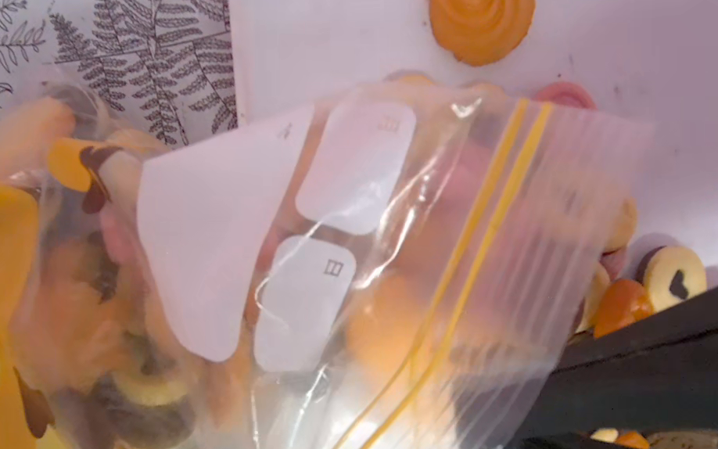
The scene depth at the surface at <460, 0> is 209mm.
The photo places the surface at <573, 51> at a depth of 226mm.
The segment joining the surface at <611, 64> and the surface at <174, 95> has a length of 173mm.
The photo places the surface at <57, 69> at a depth of 192mm.
The distance between the lens and the surface at <328, 38> is 208mm.
From where the picture was taken, the surface at <611, 64> is about 228mm away.
